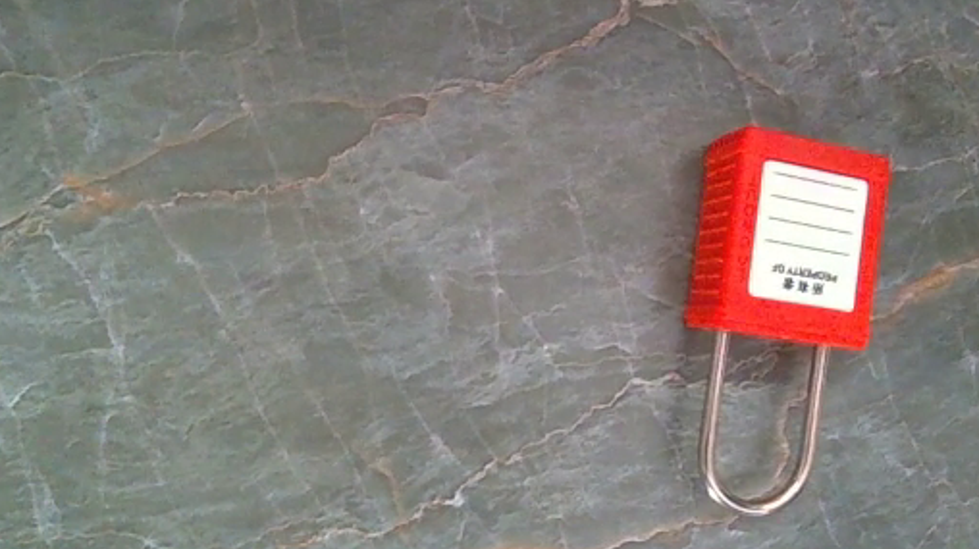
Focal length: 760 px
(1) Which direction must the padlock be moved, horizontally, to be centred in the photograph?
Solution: Left.
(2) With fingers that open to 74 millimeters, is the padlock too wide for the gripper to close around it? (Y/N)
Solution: N.
